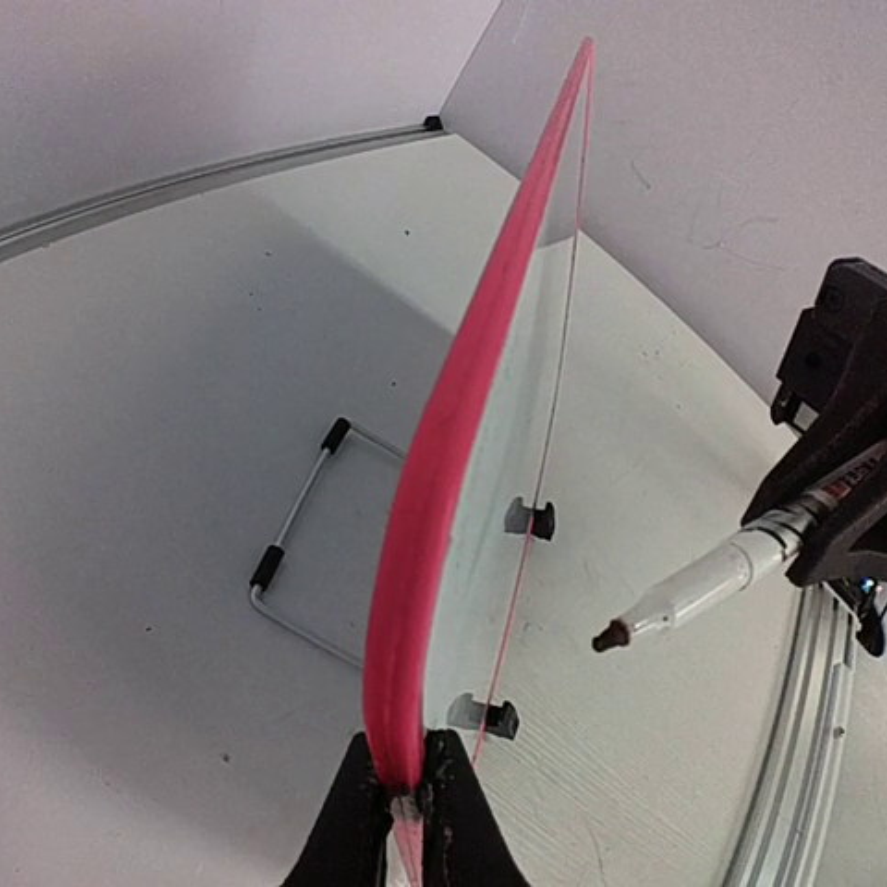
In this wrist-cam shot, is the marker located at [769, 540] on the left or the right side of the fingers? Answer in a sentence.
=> Horizontally, the marker located at [769, 540] is offset from the gripper to the right.
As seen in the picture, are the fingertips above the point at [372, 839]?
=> Yes.
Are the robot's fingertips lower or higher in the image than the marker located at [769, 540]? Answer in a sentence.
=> In the image, the robot's fingertips appear lower than the marker located at [769, 540].
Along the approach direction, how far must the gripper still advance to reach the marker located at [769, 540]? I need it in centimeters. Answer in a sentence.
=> To be level with the marker located at [769, 540], the gripper must still advance 2.0 centimeters.
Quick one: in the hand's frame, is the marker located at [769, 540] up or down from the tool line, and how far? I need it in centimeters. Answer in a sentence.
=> In the end effector's frame, the vertical correction needed to align with the marker located at [769, 540] is 2.6 centimeters up.
